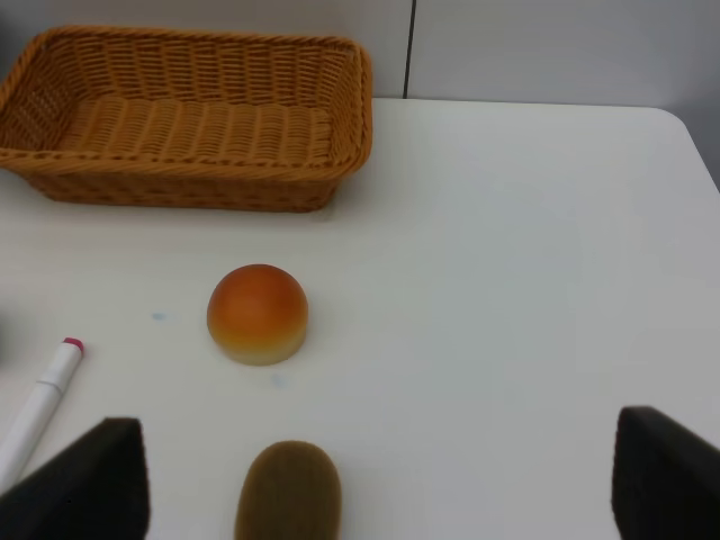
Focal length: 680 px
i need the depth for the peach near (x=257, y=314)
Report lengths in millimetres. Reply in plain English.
The distance between the lens and the peach near (x=257, y=314) is 426mm.
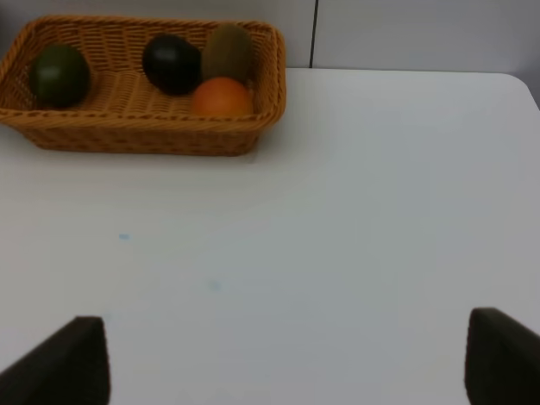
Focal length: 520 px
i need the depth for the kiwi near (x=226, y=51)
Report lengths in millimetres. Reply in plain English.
The distance between the lens and the kiwi near (x=226, y=51) is 602mm.
